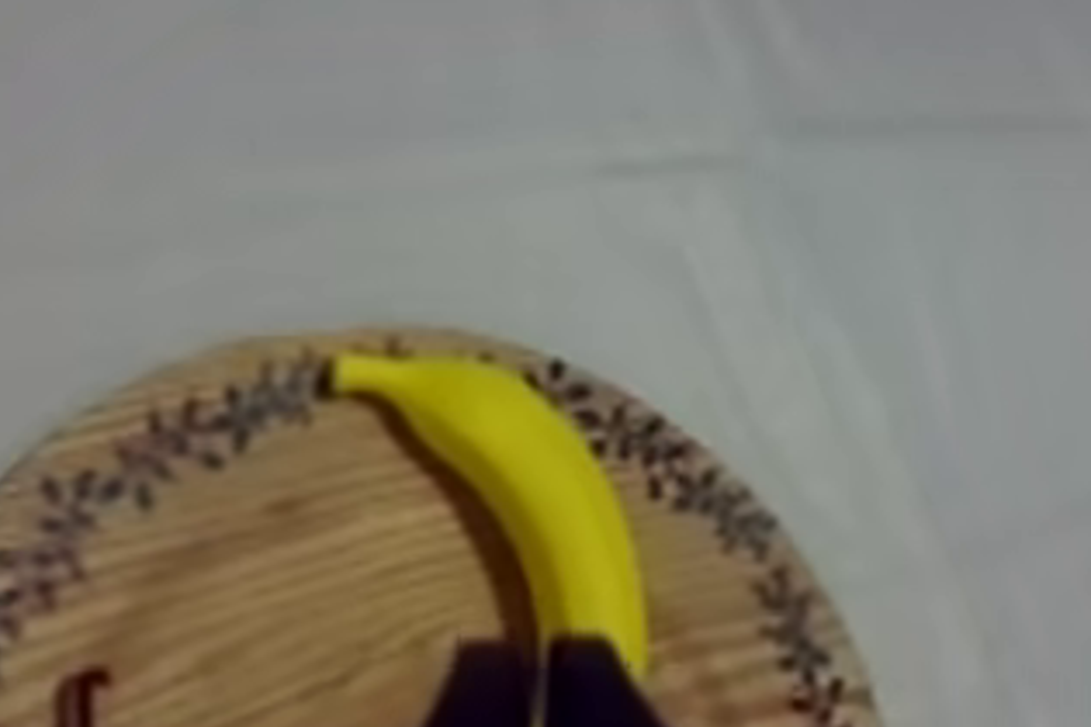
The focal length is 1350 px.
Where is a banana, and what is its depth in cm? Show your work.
Location: (472, 406)
Edge pixels: (415, 361), (647, 646)
Size in the image = √((647 - 415)² + (646 - 361)²) = 367 px
Real size ≈ 10.9 cm
Depth = focal length × real size / size in the image = 1350 × 10.9 / 367 = 40.1 cm
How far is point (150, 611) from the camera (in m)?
0.37
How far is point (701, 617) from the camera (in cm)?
43.7
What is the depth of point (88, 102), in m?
0.43
